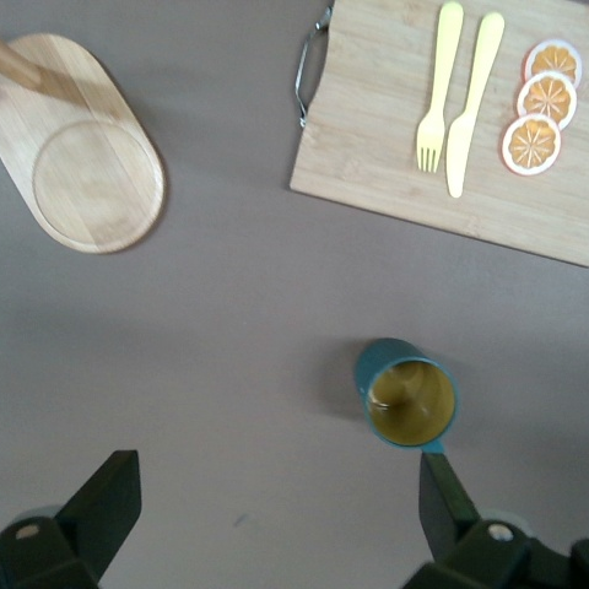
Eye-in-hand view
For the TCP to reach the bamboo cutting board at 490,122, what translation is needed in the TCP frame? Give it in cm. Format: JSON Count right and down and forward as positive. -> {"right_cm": 18.6, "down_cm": -20.9, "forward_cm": 31.8}
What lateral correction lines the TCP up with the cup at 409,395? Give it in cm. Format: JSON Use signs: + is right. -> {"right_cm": 11.5}
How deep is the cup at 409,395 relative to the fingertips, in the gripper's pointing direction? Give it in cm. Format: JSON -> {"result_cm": 33.5}
